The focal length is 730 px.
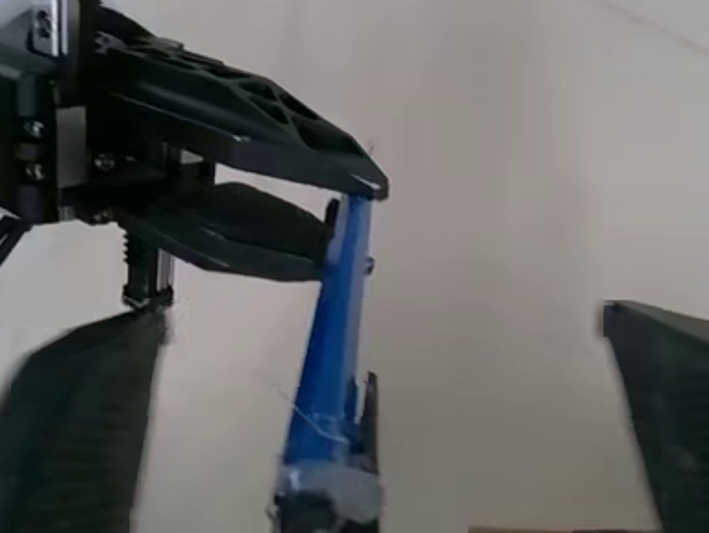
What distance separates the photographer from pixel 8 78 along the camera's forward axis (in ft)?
0.495

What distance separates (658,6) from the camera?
1.096ft

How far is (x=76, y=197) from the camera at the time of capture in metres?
0.171

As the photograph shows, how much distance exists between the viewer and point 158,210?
0.179 m

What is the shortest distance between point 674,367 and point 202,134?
0.114 m

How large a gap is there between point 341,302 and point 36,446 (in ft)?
0.222

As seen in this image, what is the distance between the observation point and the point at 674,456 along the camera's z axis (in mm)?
81

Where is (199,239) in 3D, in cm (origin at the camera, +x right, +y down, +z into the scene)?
(-3.7, -0.6, 17.4)

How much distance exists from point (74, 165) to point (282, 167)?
5.0cm

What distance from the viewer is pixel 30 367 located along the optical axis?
0.076m

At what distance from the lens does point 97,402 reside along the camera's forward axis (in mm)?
75

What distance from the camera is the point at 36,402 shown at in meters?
0.070

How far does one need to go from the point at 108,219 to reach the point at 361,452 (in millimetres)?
110

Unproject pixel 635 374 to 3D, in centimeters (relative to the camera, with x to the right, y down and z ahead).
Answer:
(3.7, 1.4, 9.5)

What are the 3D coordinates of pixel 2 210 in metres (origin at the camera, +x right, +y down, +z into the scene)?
(-0.084, -0.013, 0.173)

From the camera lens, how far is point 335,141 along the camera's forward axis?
0.157m

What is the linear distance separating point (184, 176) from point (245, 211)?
0.021 m
